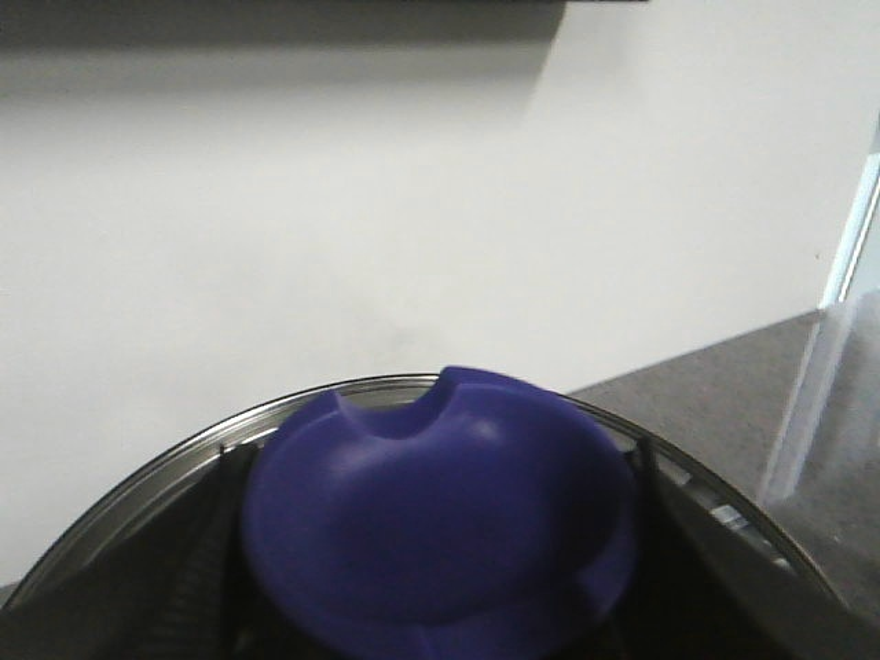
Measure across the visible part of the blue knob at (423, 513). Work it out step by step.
Actual size ≈ 5.1 cm
Opposite edges: (242, 513), (633, 513)
Size in the image = 633 - 242 = 391 px
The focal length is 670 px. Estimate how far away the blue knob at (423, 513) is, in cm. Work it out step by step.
Depth = focal length × actual size / size in the image = 670 × 5.1 / 391 = 8.7 cm
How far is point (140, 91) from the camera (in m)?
0.319
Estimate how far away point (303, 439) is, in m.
0.095
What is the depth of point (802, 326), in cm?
67.1
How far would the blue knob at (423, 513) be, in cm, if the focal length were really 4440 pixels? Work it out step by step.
Depth = focal length × actual size / size in the image = 4440 × 5.1 / 391 = 57.9 cm
